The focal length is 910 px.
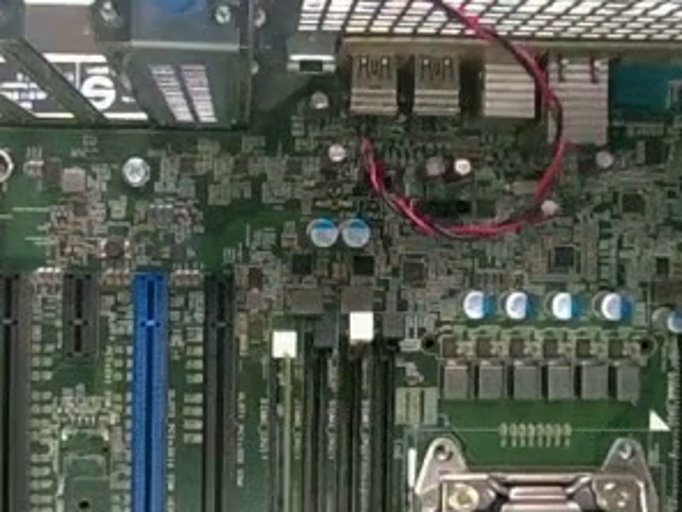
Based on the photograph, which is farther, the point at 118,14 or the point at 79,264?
the point at 79,264

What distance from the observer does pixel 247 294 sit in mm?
273

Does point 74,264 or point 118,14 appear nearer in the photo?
point 118,14

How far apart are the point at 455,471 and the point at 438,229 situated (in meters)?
0.073

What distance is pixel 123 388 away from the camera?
269mm

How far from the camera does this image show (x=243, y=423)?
27.2cm

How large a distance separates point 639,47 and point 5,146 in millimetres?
183

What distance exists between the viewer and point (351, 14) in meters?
0.222

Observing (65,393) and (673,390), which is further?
(673,390)

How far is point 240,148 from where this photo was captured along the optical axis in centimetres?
27.3

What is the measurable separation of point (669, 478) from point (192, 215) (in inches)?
6.59

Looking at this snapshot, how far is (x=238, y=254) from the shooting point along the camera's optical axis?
0.895 ft

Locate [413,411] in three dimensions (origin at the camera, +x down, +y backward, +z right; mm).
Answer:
(47, -278, 22)

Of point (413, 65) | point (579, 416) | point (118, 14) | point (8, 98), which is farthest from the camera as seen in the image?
point (579, 416)

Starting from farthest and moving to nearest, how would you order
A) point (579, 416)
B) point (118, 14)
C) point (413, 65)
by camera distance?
1. point (579, 416)
2. point (413, 65)
3. point (118, 14)

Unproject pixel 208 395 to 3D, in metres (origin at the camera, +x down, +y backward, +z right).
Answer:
(0.042, -0.269, -0.040)

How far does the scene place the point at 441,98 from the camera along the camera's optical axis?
263mm

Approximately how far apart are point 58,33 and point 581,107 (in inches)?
5.83

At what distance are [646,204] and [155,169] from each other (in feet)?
0.494

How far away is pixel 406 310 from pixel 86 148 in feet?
0.355

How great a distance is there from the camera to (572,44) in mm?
248

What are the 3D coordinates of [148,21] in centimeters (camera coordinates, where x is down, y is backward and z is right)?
(-4.2, -16.1, -3.5)

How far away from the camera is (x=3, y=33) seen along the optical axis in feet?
0.526
